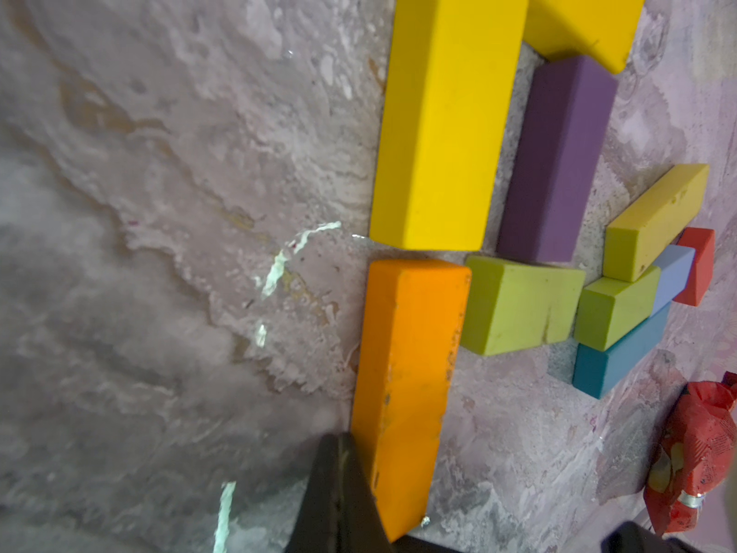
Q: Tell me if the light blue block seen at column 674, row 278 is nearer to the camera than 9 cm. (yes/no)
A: no
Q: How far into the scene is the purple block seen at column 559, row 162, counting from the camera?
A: 10.6 cm
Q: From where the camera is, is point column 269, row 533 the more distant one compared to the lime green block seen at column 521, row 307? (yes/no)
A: no
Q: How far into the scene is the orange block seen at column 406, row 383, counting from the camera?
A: 8.8 cm
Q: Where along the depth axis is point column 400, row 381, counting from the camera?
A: 8.7 cm
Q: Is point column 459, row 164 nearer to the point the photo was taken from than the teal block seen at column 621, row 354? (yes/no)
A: yes
